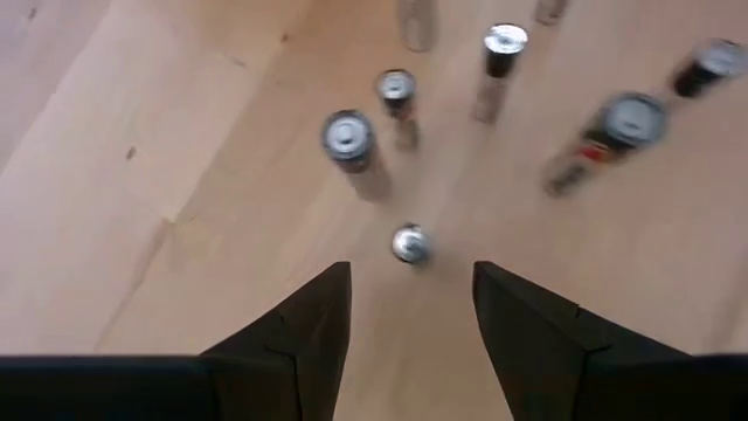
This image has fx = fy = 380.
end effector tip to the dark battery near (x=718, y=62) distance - 3.7 inches.
